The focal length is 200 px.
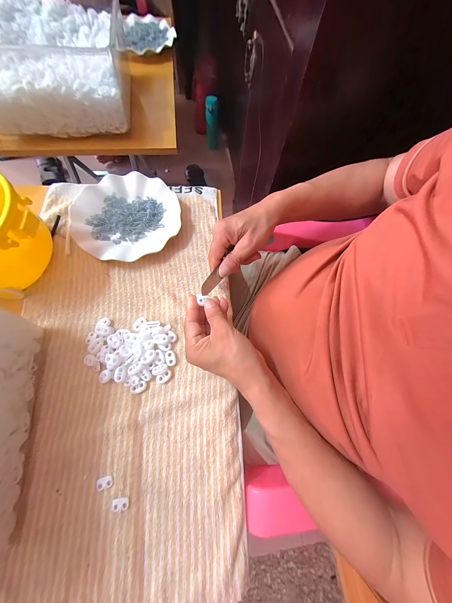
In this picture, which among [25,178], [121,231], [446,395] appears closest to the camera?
[446,395]

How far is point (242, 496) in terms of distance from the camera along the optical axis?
0.260 metres

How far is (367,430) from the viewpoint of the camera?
19.8 centimetres

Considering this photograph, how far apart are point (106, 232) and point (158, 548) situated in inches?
17.71

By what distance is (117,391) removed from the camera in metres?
0.290

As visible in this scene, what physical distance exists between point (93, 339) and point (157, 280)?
5.14 inches

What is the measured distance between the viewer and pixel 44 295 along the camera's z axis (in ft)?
1.079

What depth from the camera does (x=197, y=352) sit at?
0.814 ft

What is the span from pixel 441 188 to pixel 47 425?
0.518 metres

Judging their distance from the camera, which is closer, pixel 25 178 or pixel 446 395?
pixel 446 395

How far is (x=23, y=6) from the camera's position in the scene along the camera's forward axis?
0.409 m

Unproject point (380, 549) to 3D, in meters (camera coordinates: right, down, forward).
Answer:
(0.148, 0.237, 0.196)

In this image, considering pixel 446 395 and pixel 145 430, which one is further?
pixel 145 430

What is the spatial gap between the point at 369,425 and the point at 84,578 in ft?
1.167

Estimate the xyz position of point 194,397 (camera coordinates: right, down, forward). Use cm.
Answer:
(-4.5, 13.7, 29.1)

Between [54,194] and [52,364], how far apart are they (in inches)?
12.34

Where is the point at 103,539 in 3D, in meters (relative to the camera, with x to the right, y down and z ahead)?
(-0.146, 0.282, 0.242)

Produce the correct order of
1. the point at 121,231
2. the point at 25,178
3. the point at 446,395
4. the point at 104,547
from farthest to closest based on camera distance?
the point at 25,178 > the point at 121,231 > the point at 104,547 > the point at 446,395

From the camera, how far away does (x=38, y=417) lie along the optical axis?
11.03 inches

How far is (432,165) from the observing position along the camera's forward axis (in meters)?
0.218

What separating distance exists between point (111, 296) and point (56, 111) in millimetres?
386

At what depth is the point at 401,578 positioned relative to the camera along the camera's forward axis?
0.185 metres

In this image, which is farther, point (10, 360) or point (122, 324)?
point (122, 324)
